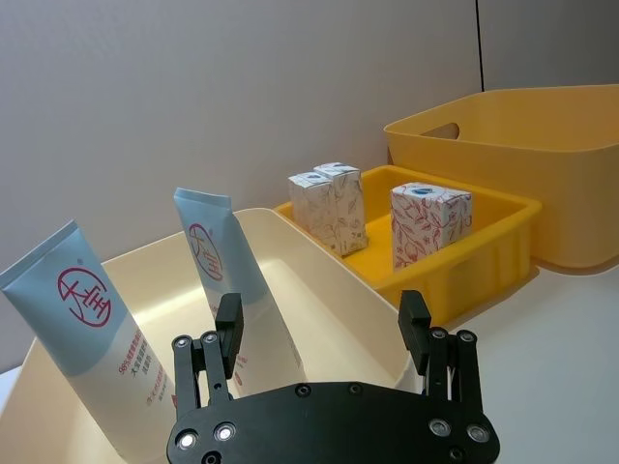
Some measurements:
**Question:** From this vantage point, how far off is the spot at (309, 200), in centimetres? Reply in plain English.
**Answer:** The spot at (309, 200) has a depth from the camera of 41 cm.

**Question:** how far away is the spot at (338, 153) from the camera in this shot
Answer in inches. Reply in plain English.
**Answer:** Along the camera's viewing axis, the spot at (338, 153) is 20 in out.

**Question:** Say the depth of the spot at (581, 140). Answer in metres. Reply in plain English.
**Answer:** The spot at (581, 140) lies at roughly 0.47 m from the camera.

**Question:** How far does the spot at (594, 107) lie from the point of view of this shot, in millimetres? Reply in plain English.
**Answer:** From the viewpoint of this photo, the spot at (594, 107) is 439 mm away.

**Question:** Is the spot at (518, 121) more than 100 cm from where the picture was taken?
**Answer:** No.

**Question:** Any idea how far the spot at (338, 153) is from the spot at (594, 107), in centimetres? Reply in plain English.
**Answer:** The vector from the spot at (338, 153) to the spot at (594, 107) has a length of 31 cm.

